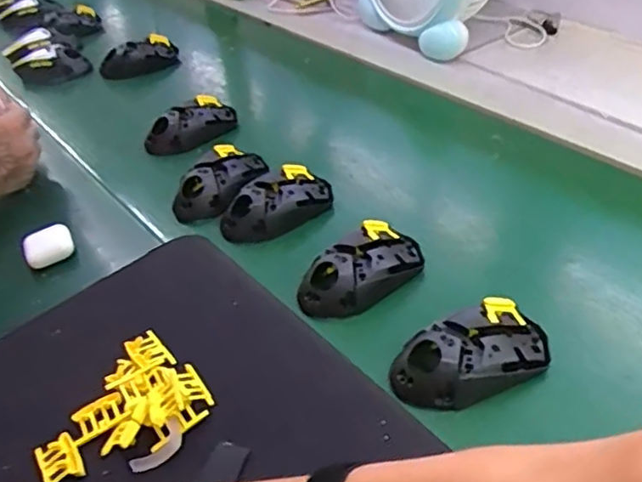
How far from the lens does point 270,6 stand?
1.129m

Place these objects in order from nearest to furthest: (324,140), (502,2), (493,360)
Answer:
(493,360)
(502,2)
(324,140)

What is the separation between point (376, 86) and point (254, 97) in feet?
0.844

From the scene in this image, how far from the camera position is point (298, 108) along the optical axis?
1151 mm

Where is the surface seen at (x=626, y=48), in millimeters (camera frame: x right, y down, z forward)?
(407, -257, 854)

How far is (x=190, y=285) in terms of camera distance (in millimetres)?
553

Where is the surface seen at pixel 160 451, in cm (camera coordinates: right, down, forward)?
(-10.9, 14.4, 43.6)

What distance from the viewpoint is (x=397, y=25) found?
946 millimetres

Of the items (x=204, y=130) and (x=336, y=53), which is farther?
(x=336, y=53)

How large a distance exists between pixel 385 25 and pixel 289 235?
0.515m

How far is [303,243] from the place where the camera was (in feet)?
2.015

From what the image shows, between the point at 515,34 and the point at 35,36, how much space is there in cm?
73.2

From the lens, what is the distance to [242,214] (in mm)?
618

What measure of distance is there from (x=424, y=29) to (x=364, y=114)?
210 millimetres

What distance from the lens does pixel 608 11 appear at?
959 millimetres

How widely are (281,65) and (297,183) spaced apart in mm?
462

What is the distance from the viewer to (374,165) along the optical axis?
1.107 meters

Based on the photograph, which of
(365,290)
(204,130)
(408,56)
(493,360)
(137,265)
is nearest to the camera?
(493,360)

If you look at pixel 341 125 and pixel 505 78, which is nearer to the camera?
pixel 505 78

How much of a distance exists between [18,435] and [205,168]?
12.17 inches

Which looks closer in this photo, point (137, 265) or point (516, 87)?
point (137, 265)

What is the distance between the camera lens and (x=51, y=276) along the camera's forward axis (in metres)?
0.604

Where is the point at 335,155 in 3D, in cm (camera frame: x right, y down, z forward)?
(2.6, -15.5, 117.3)
